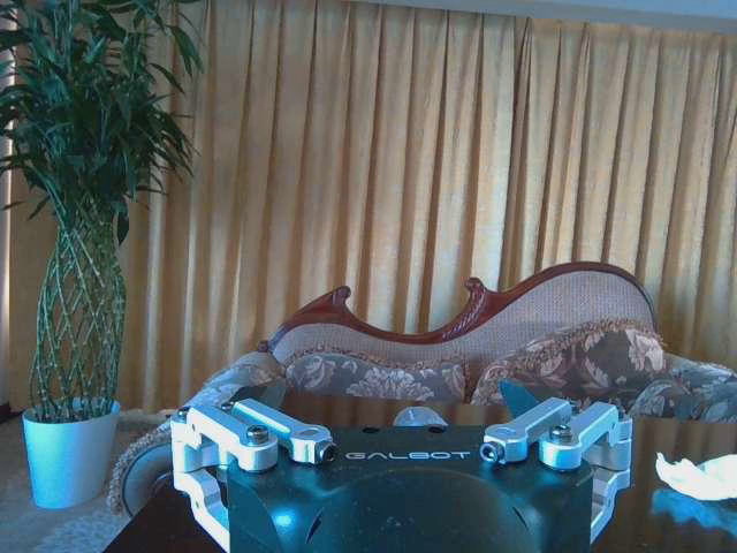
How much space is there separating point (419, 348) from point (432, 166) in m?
1.059

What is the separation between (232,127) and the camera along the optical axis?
7.895 feet

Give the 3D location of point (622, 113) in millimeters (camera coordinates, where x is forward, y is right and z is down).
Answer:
(2465, 1379, -921)

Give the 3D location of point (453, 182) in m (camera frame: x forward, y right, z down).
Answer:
(2.433, 0.443, -0.532)

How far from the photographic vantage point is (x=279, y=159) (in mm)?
2423

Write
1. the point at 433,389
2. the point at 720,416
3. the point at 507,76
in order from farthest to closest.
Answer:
1. the point at 507,76
2. the point at 433,389
3. the point at 720,416

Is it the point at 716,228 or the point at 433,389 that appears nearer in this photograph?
the point at 433,389

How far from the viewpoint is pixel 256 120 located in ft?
7.895

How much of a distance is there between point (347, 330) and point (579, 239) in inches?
57.62

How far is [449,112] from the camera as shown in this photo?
7.937 ft

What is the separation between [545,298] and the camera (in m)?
1.914

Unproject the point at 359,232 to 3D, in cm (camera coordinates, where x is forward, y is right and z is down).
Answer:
(245.1, -5.8, -26.7)

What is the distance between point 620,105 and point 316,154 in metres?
1.682

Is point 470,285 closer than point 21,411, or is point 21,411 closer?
point 470,285

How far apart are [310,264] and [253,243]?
1.064ft

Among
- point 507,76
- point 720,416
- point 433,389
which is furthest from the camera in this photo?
point 507,76

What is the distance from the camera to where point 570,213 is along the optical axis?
2492 mm

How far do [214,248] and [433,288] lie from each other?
1.208 metres

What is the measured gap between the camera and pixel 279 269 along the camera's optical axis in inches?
97.19

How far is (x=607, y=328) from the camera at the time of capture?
5.555 ft

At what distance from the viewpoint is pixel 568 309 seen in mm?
1876

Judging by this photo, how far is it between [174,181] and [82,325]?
3.148 feet
